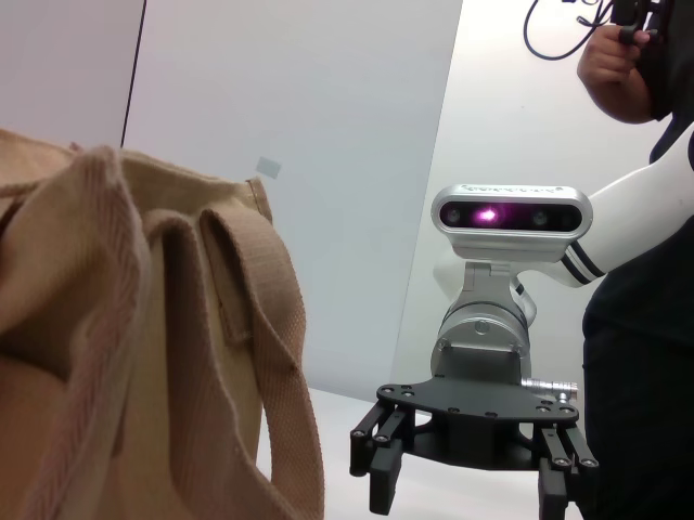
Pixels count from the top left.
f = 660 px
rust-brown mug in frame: no
